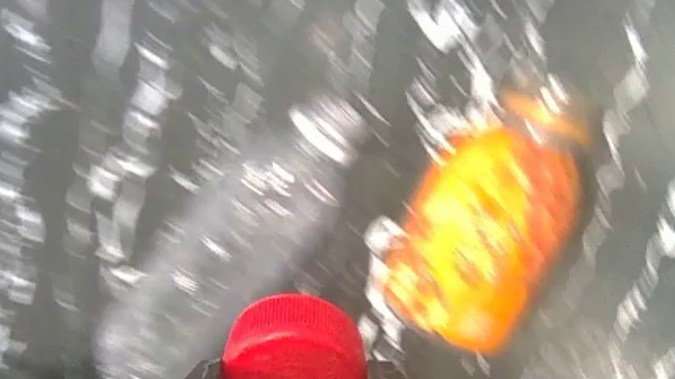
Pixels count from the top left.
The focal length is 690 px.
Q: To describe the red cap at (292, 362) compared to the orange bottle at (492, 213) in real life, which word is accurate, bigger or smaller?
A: smaller
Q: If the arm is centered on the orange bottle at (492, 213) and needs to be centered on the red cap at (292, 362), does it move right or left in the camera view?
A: left
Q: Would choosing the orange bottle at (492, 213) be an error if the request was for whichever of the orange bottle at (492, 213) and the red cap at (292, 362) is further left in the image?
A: yes
